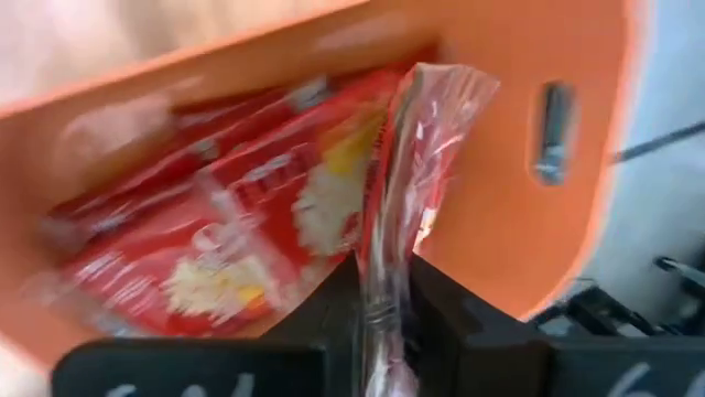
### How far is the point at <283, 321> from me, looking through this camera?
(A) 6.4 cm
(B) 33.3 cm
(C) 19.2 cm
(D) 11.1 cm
A

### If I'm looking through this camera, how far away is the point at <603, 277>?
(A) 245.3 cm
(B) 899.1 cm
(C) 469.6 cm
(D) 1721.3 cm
A

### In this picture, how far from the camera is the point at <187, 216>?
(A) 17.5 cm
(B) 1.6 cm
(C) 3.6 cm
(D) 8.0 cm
A

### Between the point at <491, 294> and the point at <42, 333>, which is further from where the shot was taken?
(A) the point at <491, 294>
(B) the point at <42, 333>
A

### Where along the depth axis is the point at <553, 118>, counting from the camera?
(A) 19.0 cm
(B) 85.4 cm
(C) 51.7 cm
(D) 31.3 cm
A

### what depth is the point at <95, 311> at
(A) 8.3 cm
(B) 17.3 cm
B

